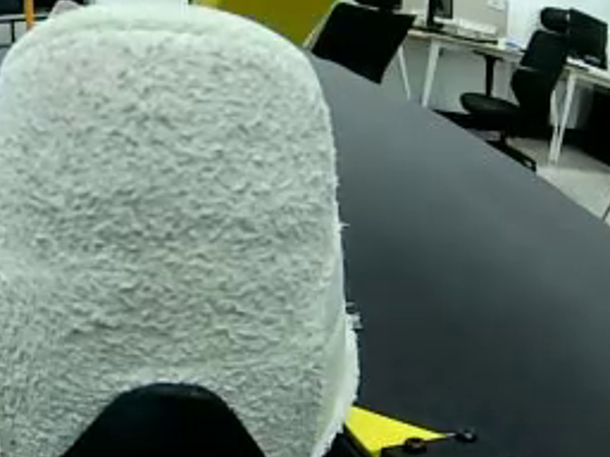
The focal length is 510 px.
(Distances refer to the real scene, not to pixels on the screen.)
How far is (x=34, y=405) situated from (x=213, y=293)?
1.32 inches

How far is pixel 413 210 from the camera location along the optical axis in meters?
0.325

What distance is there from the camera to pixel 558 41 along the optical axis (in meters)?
2.729

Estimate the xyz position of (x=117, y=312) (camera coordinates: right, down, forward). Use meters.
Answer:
(-0.026, 0.012, 0.068)

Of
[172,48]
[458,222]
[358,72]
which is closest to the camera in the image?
[172,48]

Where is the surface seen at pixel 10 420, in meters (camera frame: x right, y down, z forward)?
(-0.045, 0.032, 0.066)

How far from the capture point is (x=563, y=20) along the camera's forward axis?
2685 mm

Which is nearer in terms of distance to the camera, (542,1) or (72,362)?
(72,362)

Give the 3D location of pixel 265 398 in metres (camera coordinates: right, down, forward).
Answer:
(-0.005, 0.027, 0.078)

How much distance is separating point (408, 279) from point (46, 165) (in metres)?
0.207

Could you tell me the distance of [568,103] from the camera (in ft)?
12.203

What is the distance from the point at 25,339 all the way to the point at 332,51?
2253 millimetres

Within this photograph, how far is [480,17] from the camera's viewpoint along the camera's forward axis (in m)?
3.581

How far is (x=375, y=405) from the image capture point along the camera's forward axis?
166mm

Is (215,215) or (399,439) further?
(399,439)

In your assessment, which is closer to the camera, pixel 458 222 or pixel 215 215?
pixel 215 215

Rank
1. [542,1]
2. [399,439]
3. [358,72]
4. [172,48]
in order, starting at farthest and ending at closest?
[542,1] → [358,72] → [399,439] → [172,48]

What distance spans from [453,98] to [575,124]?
5.401 ft

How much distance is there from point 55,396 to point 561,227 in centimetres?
36.6

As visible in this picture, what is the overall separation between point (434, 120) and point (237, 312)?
21.53 inches

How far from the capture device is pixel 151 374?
0.070m

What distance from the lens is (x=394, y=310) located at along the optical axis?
22.1cm

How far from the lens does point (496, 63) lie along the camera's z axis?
3.477 meters
